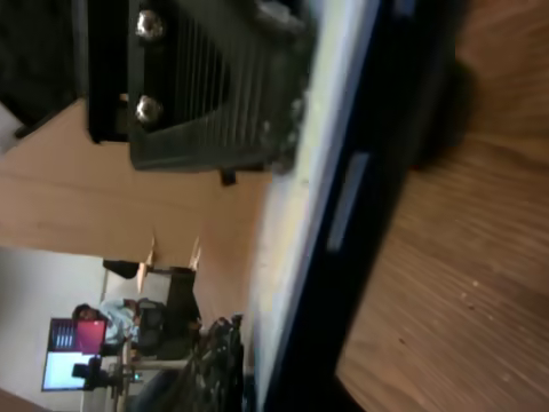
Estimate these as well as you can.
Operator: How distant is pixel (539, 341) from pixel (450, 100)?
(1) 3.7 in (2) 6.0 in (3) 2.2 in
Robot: 2
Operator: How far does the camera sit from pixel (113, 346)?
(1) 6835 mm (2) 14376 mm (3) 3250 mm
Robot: 3
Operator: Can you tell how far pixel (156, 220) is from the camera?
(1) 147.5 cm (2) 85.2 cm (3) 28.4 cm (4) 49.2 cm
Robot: 2
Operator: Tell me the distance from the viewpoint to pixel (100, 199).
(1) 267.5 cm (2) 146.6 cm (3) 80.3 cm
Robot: 3
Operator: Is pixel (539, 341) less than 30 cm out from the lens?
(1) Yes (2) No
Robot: 1
